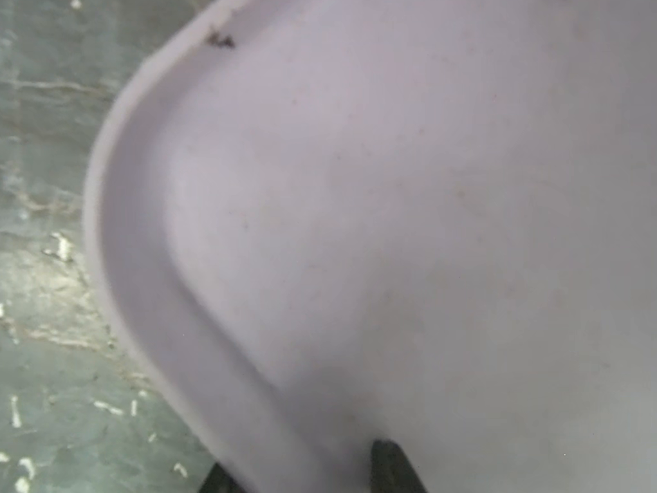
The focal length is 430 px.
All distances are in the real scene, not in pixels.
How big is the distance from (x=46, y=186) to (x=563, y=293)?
0.106 metres

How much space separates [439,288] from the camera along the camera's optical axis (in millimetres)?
90

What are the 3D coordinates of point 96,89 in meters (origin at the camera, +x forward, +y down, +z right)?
(0.078, -0.028, -0.044)

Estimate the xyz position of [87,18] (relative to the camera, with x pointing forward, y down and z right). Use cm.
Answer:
(7.5, -3.9, -4.4)

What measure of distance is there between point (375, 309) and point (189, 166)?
45 millimetres

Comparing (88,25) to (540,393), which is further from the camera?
(540,393)

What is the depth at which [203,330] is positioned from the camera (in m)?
0.086

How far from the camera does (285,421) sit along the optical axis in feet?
0.309

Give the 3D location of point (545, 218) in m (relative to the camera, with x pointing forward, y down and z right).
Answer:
(0.089, -0.006, 0.043)

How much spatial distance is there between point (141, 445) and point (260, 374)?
32 mm

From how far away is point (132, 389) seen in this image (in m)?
0.094

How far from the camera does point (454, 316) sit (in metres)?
0.092

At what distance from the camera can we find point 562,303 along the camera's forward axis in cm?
9.3

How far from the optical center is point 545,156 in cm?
8.6

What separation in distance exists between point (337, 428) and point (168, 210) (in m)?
0.056

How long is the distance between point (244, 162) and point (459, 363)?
0.193 feet

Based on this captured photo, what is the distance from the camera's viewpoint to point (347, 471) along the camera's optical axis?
0.099 m

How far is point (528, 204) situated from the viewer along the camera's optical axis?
0.087m

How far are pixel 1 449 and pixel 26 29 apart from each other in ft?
0.275
